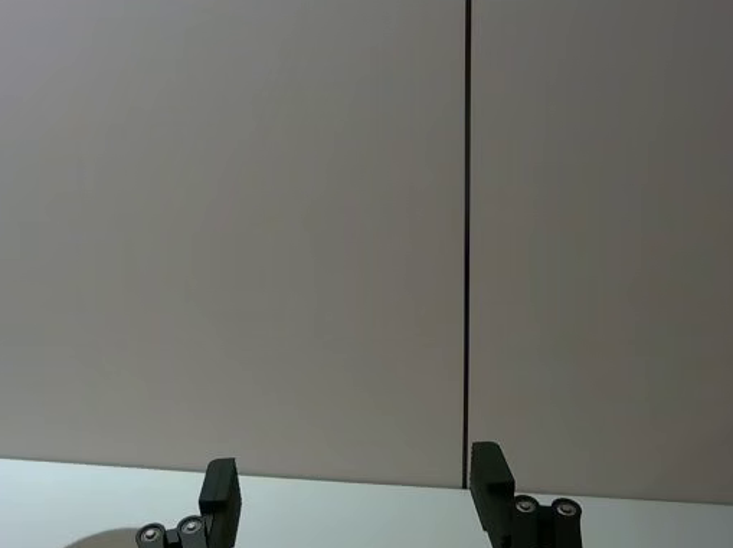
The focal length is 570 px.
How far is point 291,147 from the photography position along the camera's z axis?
45.8 cm

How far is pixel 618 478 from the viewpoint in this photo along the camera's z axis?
49.6 centimetres

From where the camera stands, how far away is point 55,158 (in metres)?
0.490

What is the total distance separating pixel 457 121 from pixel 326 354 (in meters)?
0.225

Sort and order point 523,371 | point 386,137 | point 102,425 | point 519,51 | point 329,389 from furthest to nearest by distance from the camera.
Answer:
1. point 102,425
2. point 329,389
3. point 523,371
4. point 386,137
5. point 519,51

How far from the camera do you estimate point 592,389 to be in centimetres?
47.5

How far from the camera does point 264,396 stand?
0.527 m

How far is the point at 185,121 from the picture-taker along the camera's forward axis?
1.523 feet

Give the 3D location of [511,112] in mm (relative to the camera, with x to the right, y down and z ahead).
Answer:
(106, -118, 425)

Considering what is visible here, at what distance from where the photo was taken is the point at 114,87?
1.524 feet

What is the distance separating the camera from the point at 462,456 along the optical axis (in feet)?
1.686

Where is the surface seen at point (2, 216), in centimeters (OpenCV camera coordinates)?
(-34.0, -5.4, 51.4)

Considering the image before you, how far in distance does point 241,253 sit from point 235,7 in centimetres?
19.3

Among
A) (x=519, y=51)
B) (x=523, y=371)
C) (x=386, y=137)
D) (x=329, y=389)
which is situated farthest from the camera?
(x=329, y=389)

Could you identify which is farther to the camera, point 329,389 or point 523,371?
point 329,389

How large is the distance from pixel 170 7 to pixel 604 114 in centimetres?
33.5

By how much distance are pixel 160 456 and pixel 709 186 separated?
0.542 m

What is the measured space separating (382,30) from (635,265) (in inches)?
10.22

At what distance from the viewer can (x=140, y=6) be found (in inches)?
17.47

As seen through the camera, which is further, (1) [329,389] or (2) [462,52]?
(1) [329,389]

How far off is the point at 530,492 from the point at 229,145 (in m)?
0.406

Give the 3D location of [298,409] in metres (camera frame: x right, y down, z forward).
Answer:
(-0.064, 0.127, 0.525)

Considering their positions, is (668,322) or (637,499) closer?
(668,322)
